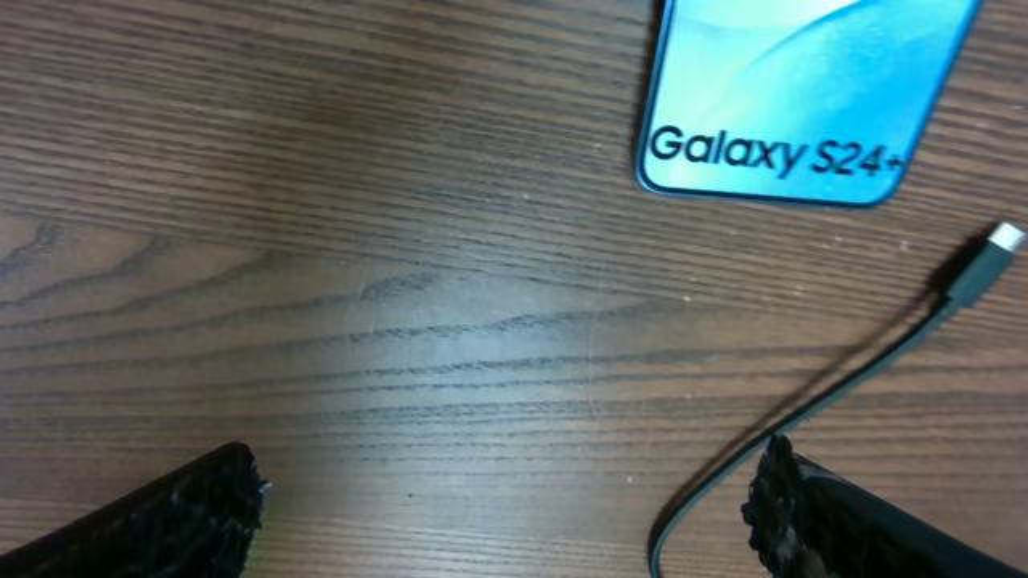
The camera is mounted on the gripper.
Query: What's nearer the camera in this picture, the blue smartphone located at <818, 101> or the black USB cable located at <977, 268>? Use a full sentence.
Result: The blue smartphone located at <818, 101> and the black USB cable located at <977, 268> differ in depth, and the closer of them is the blue smartphone.
